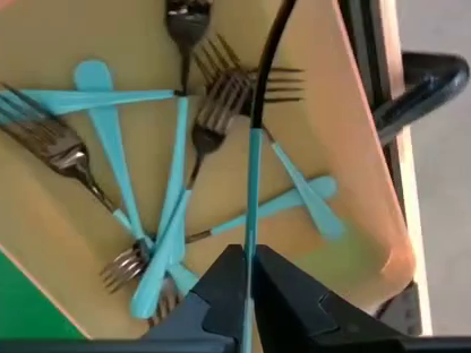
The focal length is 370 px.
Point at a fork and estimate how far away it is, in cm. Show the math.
Location: (223, 102)
Opposite edges: (132, 311), (236, 71)
Span in the image = √((236 − 132)² + (311 − 71)²) = 262 px
Actual span ≈ 17.4 cm
Depth = focal length × actual span ÷ span in the image = 370 × 17.4 ÷ 262 = 24.6 cm
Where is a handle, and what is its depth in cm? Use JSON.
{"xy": [328, 224], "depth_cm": 27.8}
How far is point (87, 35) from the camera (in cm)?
19.9
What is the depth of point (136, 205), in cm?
24.2
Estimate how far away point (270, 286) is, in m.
0.085
